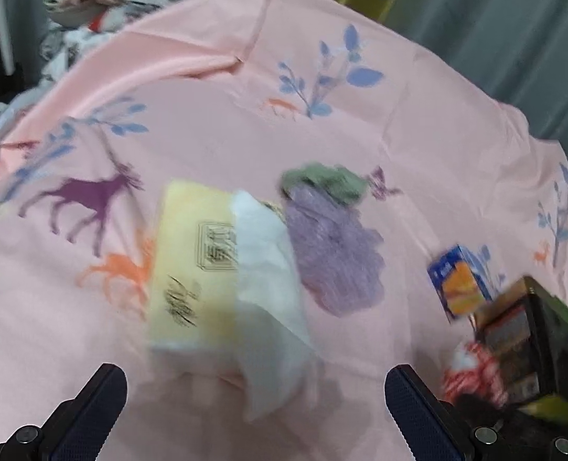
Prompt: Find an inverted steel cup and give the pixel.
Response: I can't spot any inverted steel cup.

Prompt: camera to the spot at pixel x=403, y=51 distance pls
Round it. Tell me briefly.
Response: The camera is 0.48 m from the spot at pixel x=403, y=51.

Prompt: Looking at this photo, what's the depth of the spot at pixel x=167, y=100? Round it. Tell me briefly.
Response: Roughly 0.38 m.

Prompt: Give the pixel coordinates of a purple cloth.
Response: x=336, y=251

Prompt: Give the pixel coordinates of the tissue pack.
Response: x=202, y=277

